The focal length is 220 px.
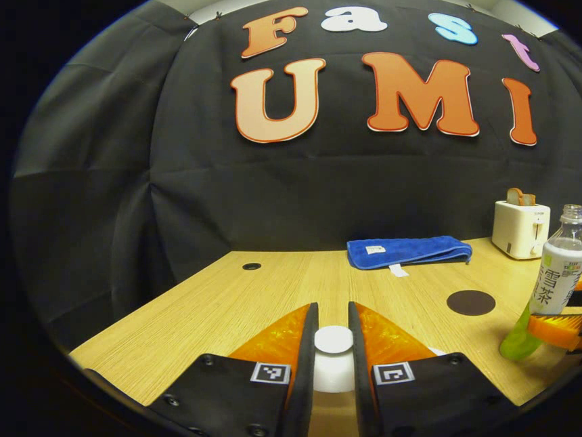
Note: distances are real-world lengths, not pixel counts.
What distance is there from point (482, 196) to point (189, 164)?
0.976 meters

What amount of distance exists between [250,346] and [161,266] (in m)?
0.777

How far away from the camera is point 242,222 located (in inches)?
28.53

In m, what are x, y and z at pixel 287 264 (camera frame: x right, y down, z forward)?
(-0.014, 0.154, 0.626)

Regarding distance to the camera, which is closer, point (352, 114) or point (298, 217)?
point (352, 114)

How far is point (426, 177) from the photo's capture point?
20.95 inches

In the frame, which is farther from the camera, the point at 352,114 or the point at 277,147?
the point at 277,147

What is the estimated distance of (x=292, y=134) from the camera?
24.13 inches

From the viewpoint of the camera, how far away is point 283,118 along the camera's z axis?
60.8 centimetres

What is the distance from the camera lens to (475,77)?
0.347 m

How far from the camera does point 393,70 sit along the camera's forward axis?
0.457 meters

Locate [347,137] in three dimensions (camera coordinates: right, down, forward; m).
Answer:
(0.157, -0.267, 0.574)

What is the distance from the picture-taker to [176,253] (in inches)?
28.98

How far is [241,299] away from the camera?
43.3 cm

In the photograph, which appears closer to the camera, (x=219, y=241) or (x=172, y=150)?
(x=172, y=150)

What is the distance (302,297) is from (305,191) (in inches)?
14.13

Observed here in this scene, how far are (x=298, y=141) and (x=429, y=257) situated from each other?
53.4cm
